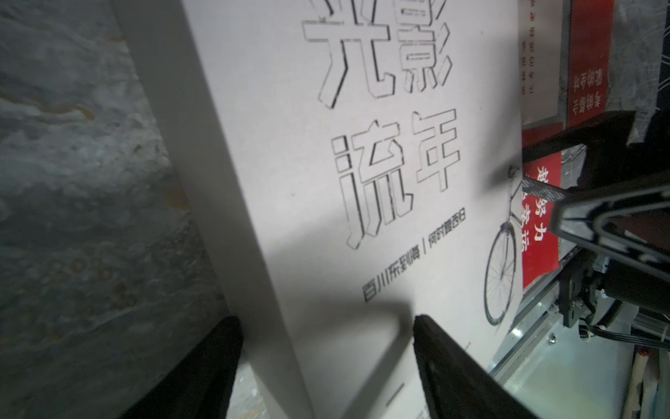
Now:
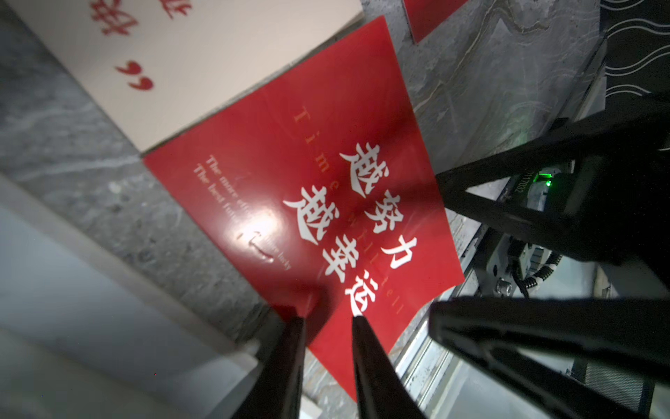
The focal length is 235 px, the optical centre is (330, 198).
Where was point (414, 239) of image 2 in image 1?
[545, 227]
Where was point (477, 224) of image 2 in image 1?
[567, 248]
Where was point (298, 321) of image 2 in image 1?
moved
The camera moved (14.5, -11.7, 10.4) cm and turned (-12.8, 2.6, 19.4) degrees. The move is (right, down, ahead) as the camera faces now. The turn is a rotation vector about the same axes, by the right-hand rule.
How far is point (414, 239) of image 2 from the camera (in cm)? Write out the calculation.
Same point in image 1: (545, 227)
Lens distortion: small
Corrected for the turn = (545, 227) rotated by (12.8, -2.6, -19.4) degrees = (521, 104)
Shift in y = 104 − 239 = -135 px
Pixels from centre = 104 − 198 = -94 px
Depth = (focal length × move down − pixels from centre × move ahead) ÷ shift = (235 × (-11.7) − (-94) × 10.4) ÷ (-135) = (-2749.5 − (-977.6)) ÷ (-135) = -1771.9 ÷ (-135) = 13.1 cm
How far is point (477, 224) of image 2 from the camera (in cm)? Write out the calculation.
Same point in image 1: (567, 248)
Lens distortion: small
Corrected for the turn = (567, 248) rotated by (12.8, -2.6, -19.4) degrees = (544, 118)
Shift in y = 118 − 224 = -106 px
Pixels from centre = 118 − 198 = -80 px
Depth = (focal length × move down − pixels from centre × move ahead) ÷ shift = (235 × (-11.7) − (-80) × 10.4) ÷ (-106) = (-2749.5 − (-832)) ÷ (-106) = -1917.5 ÷ (-106) = 18.1 cm
